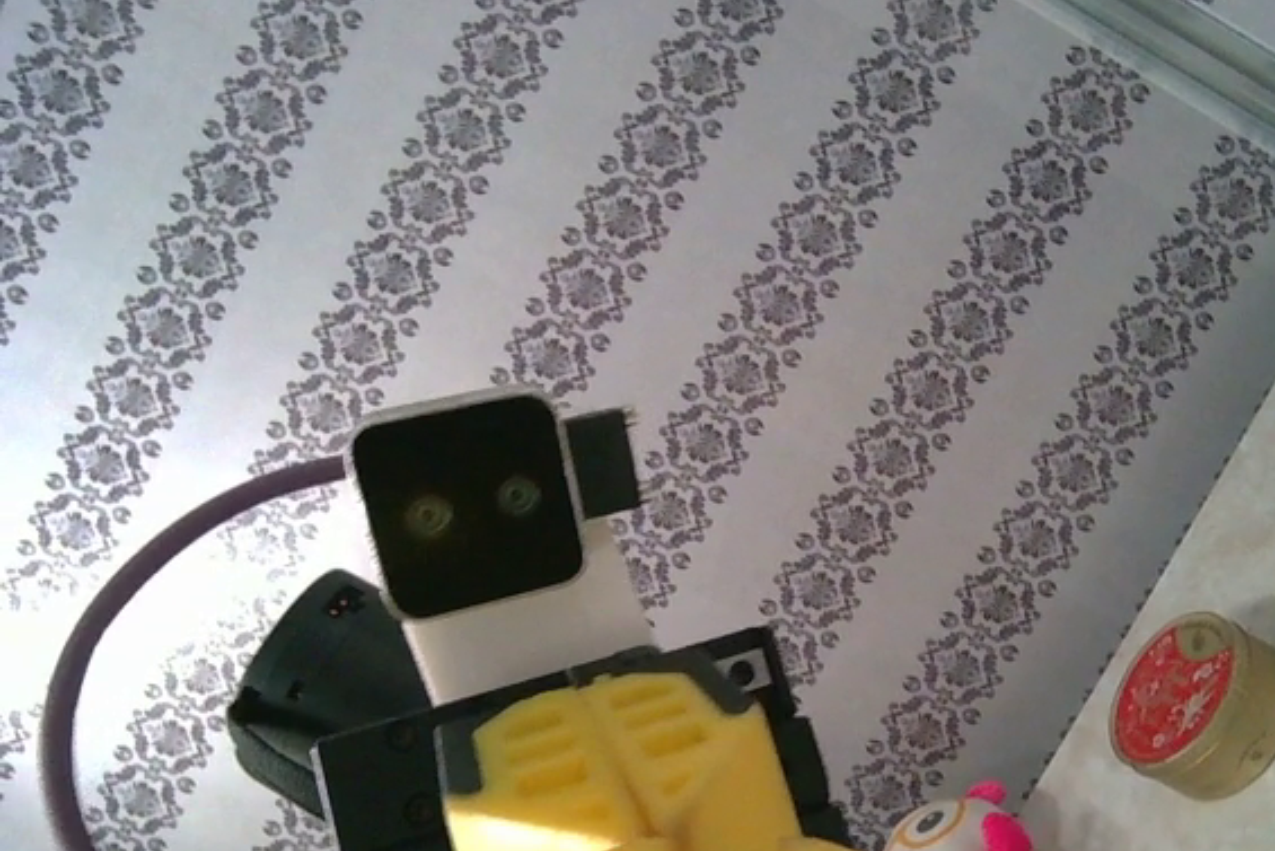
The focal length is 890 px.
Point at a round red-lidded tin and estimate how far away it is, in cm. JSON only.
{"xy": [1206, 705], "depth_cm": 45.9}
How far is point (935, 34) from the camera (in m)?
0.659
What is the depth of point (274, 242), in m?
0.671
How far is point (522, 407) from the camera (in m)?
0.182
